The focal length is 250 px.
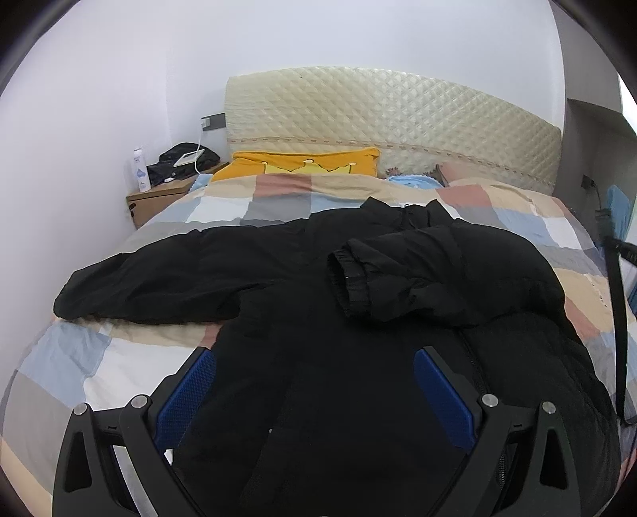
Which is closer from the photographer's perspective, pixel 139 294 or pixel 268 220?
pixel 139 294

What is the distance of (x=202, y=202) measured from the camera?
2.284ft

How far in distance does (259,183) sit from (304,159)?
0.827 ft

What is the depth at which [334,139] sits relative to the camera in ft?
3.06

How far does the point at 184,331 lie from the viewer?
31.2 cm

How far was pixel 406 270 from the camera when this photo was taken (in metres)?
0.28

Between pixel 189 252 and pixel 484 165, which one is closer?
pixel 189 252

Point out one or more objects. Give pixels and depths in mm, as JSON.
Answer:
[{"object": "spread black jacket", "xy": [358, 302], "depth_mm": 252}]

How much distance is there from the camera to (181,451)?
14.9cm

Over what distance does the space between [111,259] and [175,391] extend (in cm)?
44.8

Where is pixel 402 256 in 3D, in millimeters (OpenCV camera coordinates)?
(109, -26, 292)

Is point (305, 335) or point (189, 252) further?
point (189, 252)

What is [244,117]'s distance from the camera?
920mm

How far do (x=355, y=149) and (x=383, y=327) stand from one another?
2.970 ft

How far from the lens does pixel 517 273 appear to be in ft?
0.84

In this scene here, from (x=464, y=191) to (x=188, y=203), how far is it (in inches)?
37.57

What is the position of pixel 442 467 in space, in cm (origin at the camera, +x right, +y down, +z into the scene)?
(10.2, 15.2, 13.0)

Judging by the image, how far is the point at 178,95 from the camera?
3.082 feet
